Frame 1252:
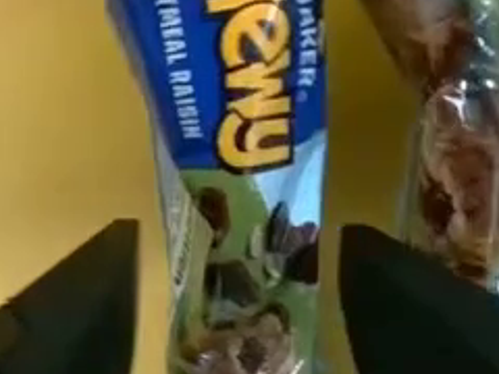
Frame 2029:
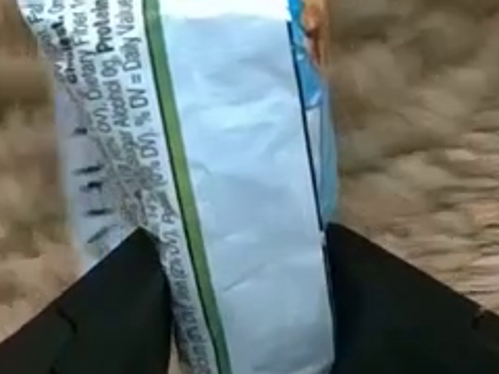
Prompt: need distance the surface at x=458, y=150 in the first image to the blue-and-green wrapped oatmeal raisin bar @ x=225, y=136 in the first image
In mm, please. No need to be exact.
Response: Roughly 32 millimetres.

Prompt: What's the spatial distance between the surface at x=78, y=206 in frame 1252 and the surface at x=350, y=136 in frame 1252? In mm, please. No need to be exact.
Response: I'd say 59 millimetres.

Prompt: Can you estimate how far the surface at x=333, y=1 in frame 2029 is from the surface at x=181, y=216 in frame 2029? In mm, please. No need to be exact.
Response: About 46 millimetres, straight-line.

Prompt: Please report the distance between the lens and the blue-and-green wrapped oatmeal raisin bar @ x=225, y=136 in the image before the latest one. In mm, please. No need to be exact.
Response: It's about 83 millimetres away.

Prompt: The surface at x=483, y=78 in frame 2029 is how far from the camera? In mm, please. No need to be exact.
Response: About 118 millimetres.

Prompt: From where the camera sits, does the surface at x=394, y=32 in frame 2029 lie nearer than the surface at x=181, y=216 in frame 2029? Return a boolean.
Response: false

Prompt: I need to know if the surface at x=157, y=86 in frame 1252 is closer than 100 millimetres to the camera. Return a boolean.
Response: true

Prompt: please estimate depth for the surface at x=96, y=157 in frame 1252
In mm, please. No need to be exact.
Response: Somewhere near 138 millimetres.

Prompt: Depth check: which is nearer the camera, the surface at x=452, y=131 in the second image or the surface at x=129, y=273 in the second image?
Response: It looks like the surface at x=129, y=273 in the second image is nearer.

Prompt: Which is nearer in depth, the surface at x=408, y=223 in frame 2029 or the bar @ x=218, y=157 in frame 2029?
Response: Going with the bar @ x=218, y=157 in frame 2029.

